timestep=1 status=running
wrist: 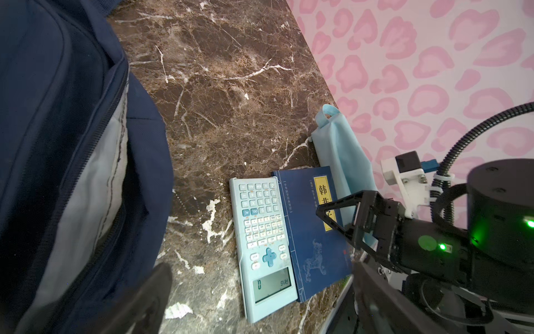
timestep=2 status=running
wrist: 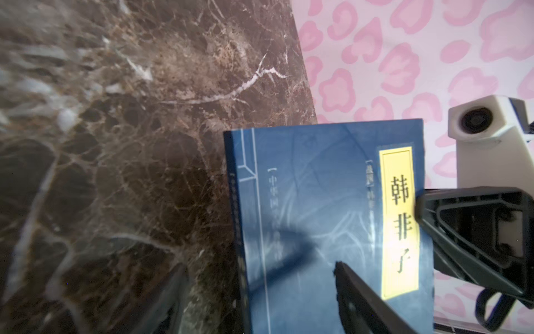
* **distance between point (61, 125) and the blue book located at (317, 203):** 0.12 metres
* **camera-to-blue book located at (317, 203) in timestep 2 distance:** 0.10 metres
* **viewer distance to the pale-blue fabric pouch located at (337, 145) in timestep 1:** 0.35 metres
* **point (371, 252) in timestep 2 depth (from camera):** 0.11 metres
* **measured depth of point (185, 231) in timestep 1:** 0.22 metres
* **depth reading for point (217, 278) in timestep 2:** 0.13 metres
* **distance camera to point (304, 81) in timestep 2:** 0.36 metres
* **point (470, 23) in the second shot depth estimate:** 0.31 metres
